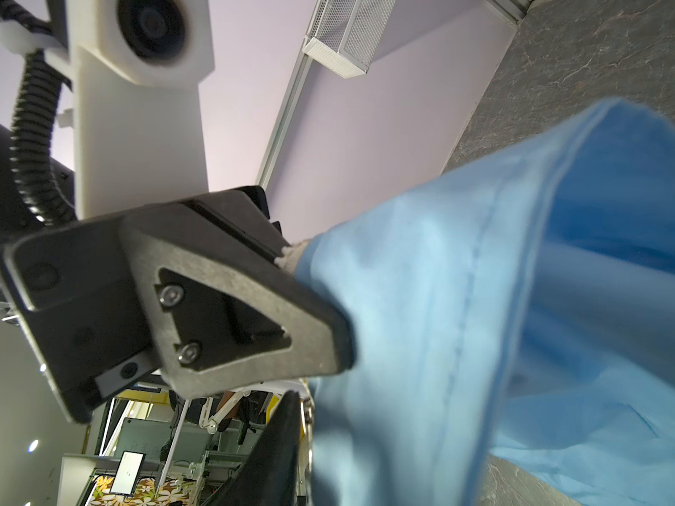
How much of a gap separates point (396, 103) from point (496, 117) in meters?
0.21

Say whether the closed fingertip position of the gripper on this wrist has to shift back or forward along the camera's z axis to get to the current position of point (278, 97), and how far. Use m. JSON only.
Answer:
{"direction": "forward", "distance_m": 0.496}

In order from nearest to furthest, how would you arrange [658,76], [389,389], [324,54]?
[389,389], [658,76], [324,54]

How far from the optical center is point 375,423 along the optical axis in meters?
0.07

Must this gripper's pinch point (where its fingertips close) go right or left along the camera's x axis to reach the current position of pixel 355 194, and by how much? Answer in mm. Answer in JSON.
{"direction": "right", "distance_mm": 47}

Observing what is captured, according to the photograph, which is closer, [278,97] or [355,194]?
[278,97]

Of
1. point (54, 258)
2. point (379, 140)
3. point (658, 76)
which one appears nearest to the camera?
point (54, 258)

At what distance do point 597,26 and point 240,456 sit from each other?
385.4cm

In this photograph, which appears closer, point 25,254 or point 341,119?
point 25,254

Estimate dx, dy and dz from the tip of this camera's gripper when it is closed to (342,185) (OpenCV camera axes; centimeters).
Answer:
(1.4, -20.4, 59.6)

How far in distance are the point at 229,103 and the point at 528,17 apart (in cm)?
62.9

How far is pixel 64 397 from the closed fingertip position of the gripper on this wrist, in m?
0.09

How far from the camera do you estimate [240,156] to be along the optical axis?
24.70 inches

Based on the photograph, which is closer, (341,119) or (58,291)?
(58,291)

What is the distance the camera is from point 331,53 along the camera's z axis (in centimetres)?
46.4

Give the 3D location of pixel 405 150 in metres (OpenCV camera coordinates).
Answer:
(0.167, -0.235, 0.683)

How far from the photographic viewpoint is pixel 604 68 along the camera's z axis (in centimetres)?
38.9

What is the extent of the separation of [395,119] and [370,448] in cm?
68.4

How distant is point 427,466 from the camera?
63 mm

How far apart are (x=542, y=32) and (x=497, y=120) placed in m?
0.15

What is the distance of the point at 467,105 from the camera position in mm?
664

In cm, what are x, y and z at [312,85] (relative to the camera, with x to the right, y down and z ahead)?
(-5.3, -33.8, 60.2)

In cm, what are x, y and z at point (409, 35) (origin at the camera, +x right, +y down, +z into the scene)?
(15.6, -44.0, 59.7)

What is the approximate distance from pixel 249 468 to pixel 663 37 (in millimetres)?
574

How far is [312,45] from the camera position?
48.7cm

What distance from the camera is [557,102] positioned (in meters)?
0.44

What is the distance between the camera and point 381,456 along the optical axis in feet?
0.24
